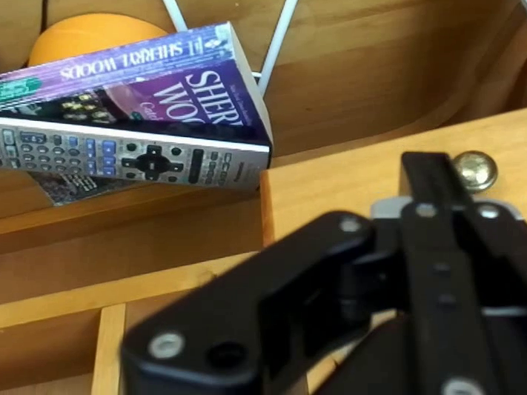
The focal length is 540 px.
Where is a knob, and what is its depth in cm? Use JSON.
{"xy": [475, 171], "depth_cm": 25.2}
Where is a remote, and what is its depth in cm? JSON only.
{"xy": [104, 150], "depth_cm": 34.3}
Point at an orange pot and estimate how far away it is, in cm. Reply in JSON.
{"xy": [95, 36], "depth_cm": 36.9}
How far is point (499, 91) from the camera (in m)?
0.51
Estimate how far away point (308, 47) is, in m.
0.44
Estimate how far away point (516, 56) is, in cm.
47.4
